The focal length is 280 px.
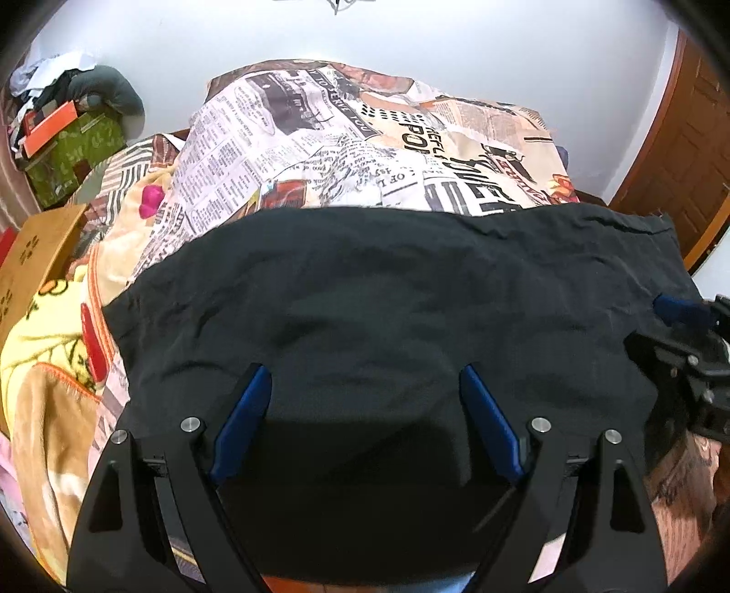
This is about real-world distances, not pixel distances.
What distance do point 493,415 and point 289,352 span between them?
0.081 m

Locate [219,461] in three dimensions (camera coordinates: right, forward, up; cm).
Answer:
(-3.9, 5.8, -4.5)

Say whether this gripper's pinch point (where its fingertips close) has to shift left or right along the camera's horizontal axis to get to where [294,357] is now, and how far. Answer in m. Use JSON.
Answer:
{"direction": "left", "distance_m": 0.029}

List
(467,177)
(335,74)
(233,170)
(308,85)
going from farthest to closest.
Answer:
(335,74) > (308,85) > (233,170) > (467,177)

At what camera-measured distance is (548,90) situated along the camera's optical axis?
90.7 centimetres

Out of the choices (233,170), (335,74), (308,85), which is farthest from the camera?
(335,74)

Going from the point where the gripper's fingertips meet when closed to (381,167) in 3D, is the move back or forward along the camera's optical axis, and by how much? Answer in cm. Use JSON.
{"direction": "forward", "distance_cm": 11.4}

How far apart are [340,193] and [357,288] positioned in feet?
0.549

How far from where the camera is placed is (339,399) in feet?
0.335

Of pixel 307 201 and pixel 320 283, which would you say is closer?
pixel 320 283

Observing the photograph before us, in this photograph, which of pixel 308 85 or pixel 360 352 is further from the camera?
pixel 308 85

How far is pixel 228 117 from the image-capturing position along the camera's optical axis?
28.4cm

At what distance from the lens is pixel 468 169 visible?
255 mm

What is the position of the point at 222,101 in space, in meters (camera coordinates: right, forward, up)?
(-0.206, 0.291, 0.279)

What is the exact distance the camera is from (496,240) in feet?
0.454

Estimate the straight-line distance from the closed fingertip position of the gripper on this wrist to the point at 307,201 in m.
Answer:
0.212

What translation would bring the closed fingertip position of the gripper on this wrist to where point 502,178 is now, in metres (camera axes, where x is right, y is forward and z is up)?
(0.149, 0.129, 0.163)

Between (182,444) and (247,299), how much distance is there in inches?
2.66

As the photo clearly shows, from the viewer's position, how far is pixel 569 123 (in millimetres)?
1050

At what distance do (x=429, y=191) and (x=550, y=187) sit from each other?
402mm

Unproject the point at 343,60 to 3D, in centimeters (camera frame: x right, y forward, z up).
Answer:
(-9.2, 86.1, 98.3)

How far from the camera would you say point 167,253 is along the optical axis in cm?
24.2

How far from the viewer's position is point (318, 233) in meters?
0.119

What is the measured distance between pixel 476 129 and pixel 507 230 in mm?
416

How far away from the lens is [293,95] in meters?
0.333

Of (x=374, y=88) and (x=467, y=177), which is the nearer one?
(x=467, y=177)
